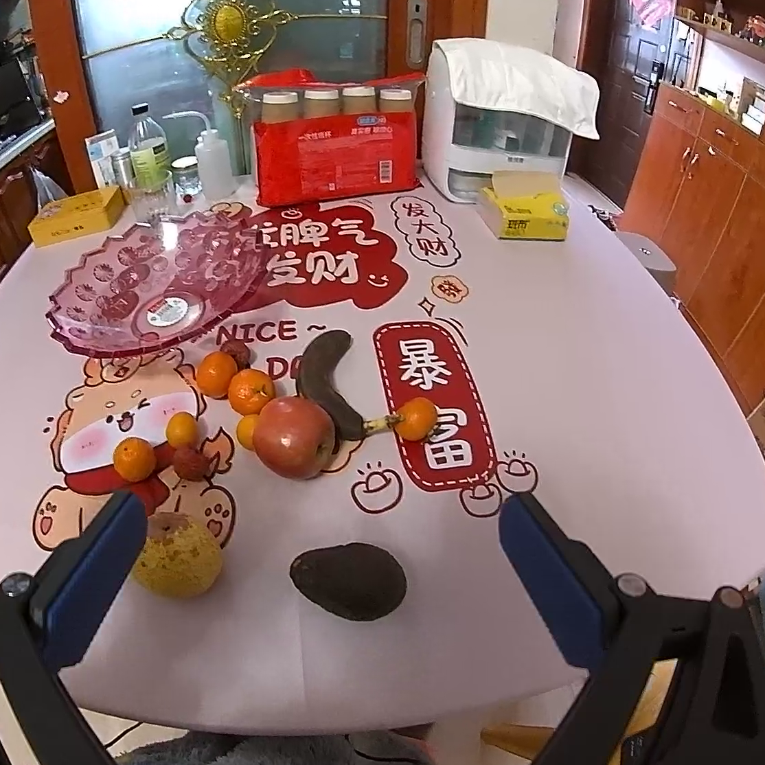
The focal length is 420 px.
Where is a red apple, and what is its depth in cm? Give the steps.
Pixel: (293, 433)
Opposite edges: (294, 396), (294, 478)
Span in the image = 478 − 396 = 82 px
True span ≈ 6.5 cm
Depth = focal length × true span / span in the image = 420 × 6.5 / 82 = 33.3 cm
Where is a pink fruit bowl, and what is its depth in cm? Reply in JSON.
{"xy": [163, 281], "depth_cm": 53.5}
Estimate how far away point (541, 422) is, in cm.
38.3
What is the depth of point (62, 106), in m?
0.600
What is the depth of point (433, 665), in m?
0.247
